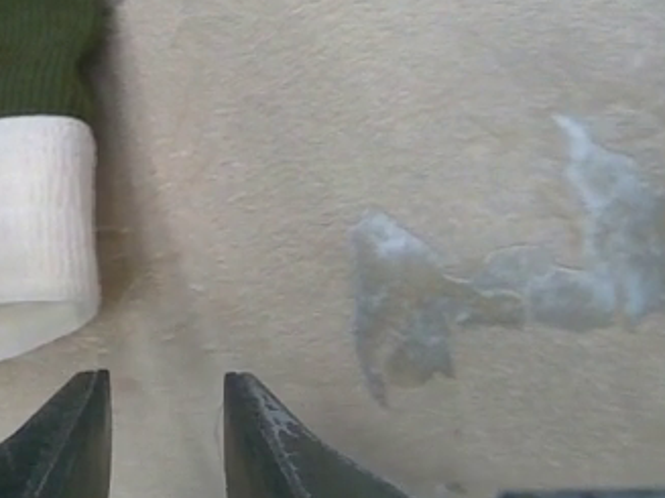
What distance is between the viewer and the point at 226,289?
174 mm

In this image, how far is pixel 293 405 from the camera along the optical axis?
171 mm

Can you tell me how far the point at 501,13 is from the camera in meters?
0.15

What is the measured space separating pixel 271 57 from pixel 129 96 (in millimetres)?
33

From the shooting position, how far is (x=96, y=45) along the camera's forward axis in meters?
0.18

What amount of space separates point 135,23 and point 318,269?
0.208 feet

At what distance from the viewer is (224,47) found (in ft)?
0.56

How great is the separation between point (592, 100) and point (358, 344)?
5.8cm

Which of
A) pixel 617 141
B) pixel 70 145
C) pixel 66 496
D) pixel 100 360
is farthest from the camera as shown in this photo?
pixel 100 360

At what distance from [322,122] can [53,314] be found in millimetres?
68

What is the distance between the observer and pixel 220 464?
0.18 meters

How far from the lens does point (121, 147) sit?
18.0cm

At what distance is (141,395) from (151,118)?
0.06 metres

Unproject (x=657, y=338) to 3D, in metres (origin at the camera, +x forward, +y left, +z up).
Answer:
(0.148, -0.049, -0.013)

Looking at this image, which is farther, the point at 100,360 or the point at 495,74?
the point at 100,360

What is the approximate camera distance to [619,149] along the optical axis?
0.15 meters

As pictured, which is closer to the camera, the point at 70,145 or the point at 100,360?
the point at 70,145

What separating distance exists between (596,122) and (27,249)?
0.335 ft

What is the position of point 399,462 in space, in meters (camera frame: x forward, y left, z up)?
(0.165, -0.011, -0.037)

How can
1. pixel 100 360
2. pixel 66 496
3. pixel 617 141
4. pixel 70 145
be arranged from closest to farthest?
1. pixel 66 496
2. pixel 617 141
3. pixel 70 145
4. pixel 100 360

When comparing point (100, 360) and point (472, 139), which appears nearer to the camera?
point (472, 139)

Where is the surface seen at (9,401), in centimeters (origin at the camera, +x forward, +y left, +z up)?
(19.8, 7.5, -3.6)

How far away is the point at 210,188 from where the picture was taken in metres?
0.17
